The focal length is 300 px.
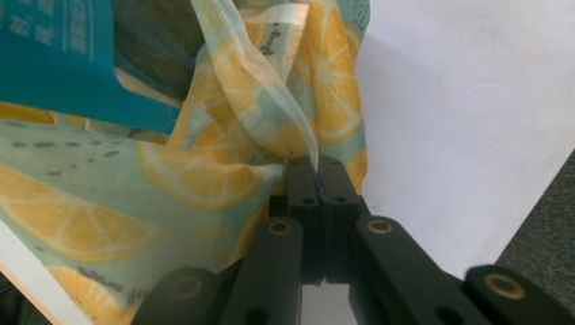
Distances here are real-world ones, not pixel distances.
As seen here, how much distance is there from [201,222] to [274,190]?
2.6 cm

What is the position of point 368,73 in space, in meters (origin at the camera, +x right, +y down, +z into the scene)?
(0.056, -0.061, 0.202)

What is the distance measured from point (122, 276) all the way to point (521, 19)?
0.252 meters

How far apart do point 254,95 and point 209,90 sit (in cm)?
3.2

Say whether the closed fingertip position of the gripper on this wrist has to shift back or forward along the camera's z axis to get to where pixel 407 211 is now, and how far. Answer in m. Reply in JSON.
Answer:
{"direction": "forward", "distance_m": 0.077}

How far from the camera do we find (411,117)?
194 millimetres

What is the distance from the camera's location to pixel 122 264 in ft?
0.224

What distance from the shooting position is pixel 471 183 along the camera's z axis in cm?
18.4

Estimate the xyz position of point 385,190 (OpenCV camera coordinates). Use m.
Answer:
(0.065, 0.018, 0.193)

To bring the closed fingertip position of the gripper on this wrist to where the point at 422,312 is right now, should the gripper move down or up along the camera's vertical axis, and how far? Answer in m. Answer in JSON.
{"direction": "down", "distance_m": 0.017}

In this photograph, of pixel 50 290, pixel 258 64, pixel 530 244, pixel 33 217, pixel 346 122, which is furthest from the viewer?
pixel 530 244

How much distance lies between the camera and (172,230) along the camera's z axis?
74 millimetres

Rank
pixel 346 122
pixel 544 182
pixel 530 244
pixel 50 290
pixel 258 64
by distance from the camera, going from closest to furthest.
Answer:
pixel 258 64
pixel 346 122
pixel 544 182
pixel 50 290
pixel 530 244

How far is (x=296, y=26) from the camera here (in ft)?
0.397

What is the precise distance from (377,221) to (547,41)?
7.90 inches

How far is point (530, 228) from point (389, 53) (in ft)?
2.808

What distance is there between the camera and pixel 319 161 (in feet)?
0.379

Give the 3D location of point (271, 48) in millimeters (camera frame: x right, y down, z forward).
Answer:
(-6, -49, 126)

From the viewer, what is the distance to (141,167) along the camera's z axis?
70 millimetres

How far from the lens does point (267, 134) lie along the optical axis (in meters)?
0.110

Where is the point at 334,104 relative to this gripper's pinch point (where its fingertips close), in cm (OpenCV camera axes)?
(1.2, -3.2, 1.6)

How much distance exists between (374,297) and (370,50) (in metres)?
0.179

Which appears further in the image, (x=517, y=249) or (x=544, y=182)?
(x=517, y=249)

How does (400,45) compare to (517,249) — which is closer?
(400,45)

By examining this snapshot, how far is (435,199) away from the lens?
0.187 metres

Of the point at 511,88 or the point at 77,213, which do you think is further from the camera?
the point at 511,88

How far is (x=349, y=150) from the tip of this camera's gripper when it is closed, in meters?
0.032
